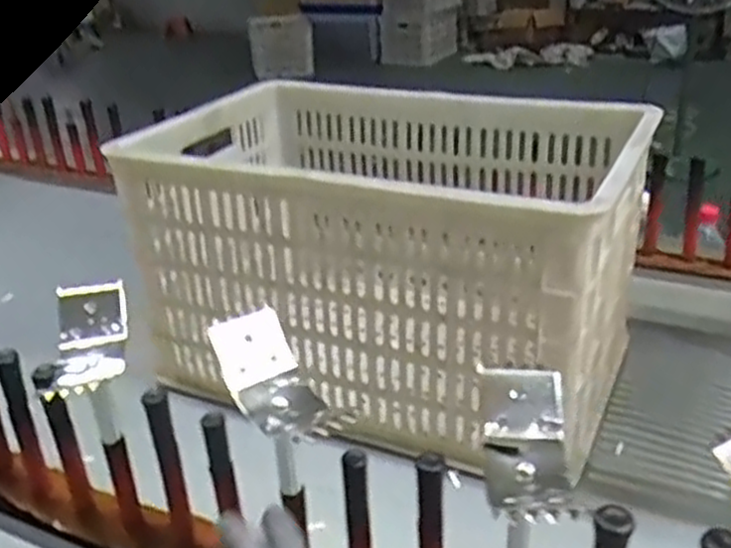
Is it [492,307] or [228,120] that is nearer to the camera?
[492,307]

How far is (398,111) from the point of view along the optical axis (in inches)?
31.53

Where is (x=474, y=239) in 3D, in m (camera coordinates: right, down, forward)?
(0.079, -0.025, 0.557)

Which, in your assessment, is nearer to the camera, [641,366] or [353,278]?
[353,278]

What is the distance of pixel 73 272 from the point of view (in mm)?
1048

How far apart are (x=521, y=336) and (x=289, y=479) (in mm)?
208

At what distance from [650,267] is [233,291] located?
0.51m

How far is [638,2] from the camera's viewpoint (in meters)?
2.65

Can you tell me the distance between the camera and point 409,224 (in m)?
0.58

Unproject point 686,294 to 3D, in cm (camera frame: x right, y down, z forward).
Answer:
(37.7, 2.4, 90.3)

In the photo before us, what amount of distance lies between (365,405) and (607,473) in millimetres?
216

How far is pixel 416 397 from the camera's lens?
2.172 ft

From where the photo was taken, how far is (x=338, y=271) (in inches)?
25.06

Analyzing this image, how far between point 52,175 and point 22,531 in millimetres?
761

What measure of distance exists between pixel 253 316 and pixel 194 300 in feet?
0.80

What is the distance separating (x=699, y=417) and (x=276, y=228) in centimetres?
43.8

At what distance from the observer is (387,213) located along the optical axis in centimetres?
58.3

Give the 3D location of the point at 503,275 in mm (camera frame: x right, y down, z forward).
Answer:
(100, 1, 561)

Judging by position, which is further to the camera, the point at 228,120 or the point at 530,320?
the point at 228,120

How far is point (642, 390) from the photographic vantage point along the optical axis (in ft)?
2.51

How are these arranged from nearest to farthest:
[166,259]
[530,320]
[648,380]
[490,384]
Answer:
[490,384], [530,320], [166,259], [648,380]

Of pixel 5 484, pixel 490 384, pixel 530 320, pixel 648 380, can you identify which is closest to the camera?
pixel 490 384

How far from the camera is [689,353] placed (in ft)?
2.64
